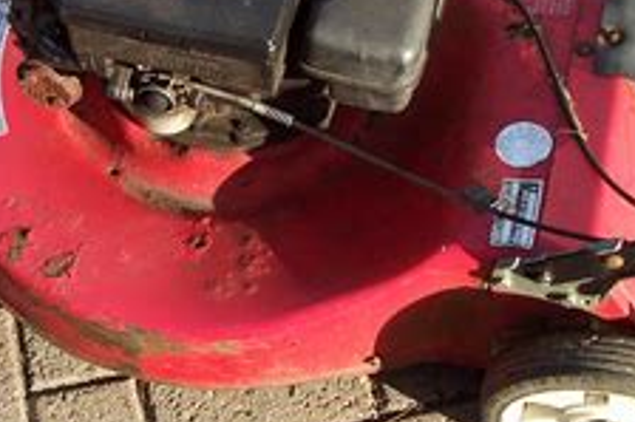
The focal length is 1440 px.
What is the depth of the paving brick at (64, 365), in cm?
227.0
